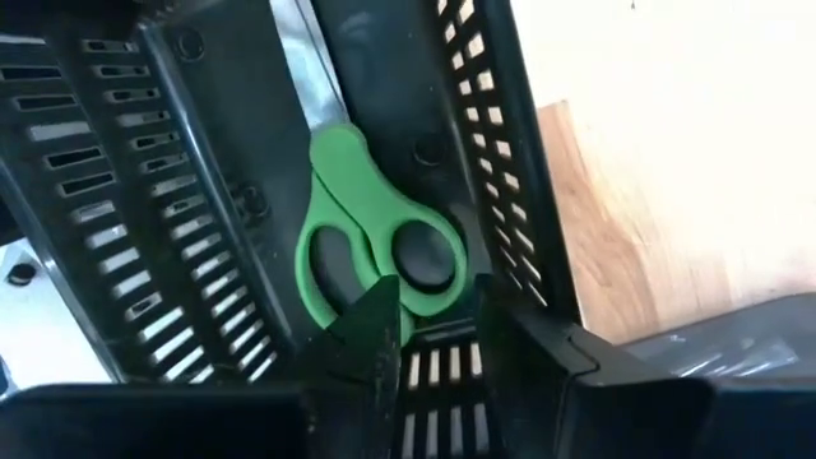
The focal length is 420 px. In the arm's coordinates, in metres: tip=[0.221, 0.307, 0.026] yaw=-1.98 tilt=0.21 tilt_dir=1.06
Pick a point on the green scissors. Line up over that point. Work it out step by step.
Green scissors: at (358, 205)
Spot straight below the gripper: (456, 257)
Error right in the picture ≈ -0.032 m
Error up in the picture ≈ 0.016 m
Picture right, in the arm's axes = (cos(yaw), sin(yaw)) = (cos(-1.98), sin(-1.98)) = (-0.398, -0.917)
Picture up, in the arm's axes = (-sin(yaw), cos(yaw)) = (0.917, -0.398)
Move = error right × picture right + error up × picture up = -0.032 × (-0.398, -0.917) + 0.016 × (0.917, -0.398) = (0.027, 0.023) m
Target = tip + move = (0.221, 0.307) + (0.027, 0.023) = (0.248, 0.330) m
Distance to move = √(0.027² + 0.023²) = 0.035 m
Lined up already (within 0.02 m)? 0.035 ≥ 0.02, so no
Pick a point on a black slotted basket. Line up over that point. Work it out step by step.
Black slotted basket: at (140, 140)
Spot straight below the gripper: (456, 257)
Error right in the picture ≈ -0.090 m
Error up in the picture ≈ 0.037 m
Picture right, in the arm's axes = (cos(yaw), sin(yaw)) = (cos(-1.98), sin(-1.98)) = (-0.398, -0.917)
Picture up, in the arm's axes = (-sin(yaw), cos(yaw)) = (0.917, -0.398)
Move = error right × picture right + error up × picture up = -0.090 × (-0.398, -0.917) + 0.037 × (0.917, -0.398) = (0.070, 0.068) m
Target = tip + move = (0.221, 0.307) + (0.070, 0.068) = (0.291, 0.375) m
Distance to move = √(0.070² + 0.068²) = 0.098 m
Lined up already (within 0.02 m)? 0.098 ≥ 0.02, so no
